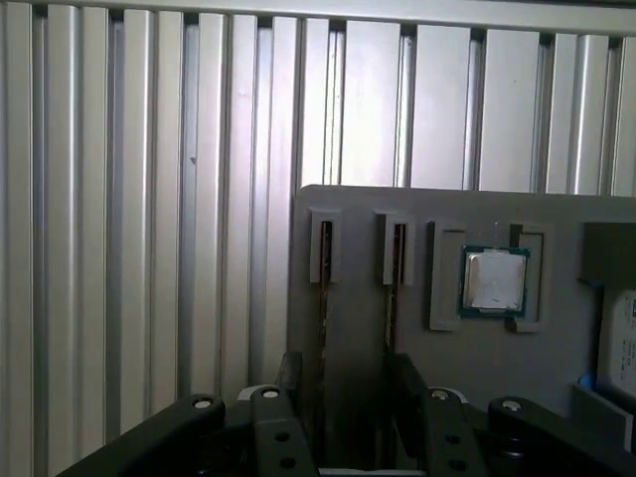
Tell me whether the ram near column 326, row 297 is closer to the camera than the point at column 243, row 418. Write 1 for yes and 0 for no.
0

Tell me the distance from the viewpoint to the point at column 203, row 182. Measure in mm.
around 214 mm

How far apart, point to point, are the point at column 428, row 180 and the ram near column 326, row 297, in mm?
around 86 mm

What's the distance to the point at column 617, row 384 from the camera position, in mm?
around 201 mm

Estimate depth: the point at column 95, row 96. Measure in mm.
around 210 mm

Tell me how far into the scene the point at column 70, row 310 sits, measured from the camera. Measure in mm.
around 216 mm

